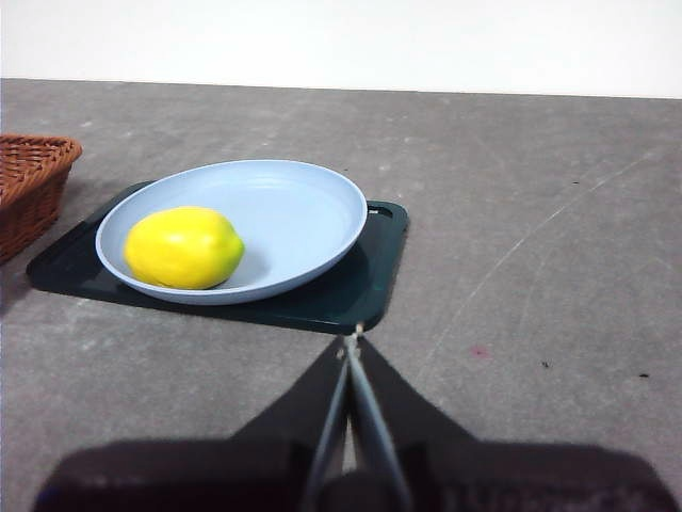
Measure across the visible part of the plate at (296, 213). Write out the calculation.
Real span ≈ 18.9 cm
Opposite edges: (97, 251), (367, 213)
Apparent span = √((367 − 97)² + (251 − 213)²) = 273 px
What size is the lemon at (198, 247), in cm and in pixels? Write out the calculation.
Real span ≈ 7.6 cm
Opposite edges: (124, 247), (243, 247)
Apparent span = 243 − 124 = 119 px
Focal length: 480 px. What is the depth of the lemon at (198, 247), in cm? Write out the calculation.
Distance = focal length × real span ÷ apparent span = 480 × 7.6 ÷ 119 = 30.7 cm
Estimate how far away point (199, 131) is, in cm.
60.9
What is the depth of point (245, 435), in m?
0.078
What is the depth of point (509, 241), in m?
0.385
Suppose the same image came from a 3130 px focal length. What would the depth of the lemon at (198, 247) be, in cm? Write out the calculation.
Distance = focal length × real span ÷ apparent span = 3130 × 7.6 ÷ 119 = 199.9 cm
